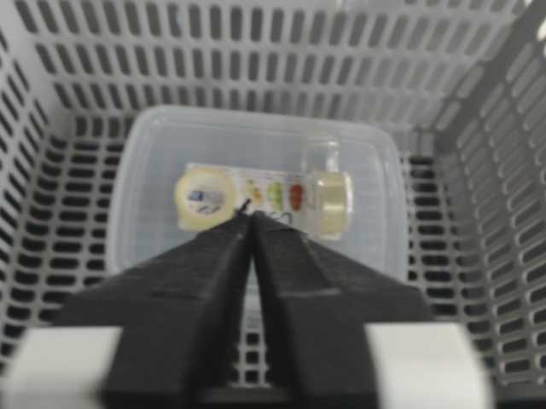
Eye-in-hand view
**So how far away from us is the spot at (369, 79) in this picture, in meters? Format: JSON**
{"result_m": 0.465}

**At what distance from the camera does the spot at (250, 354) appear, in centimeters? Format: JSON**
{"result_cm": 41.8}

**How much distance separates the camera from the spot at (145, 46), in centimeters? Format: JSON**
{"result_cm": 43.0}

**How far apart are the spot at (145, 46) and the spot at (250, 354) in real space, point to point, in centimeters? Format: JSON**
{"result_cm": 25.5}

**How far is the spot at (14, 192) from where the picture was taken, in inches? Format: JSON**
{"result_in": 16.5}

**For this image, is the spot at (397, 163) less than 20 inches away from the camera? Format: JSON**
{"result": true}

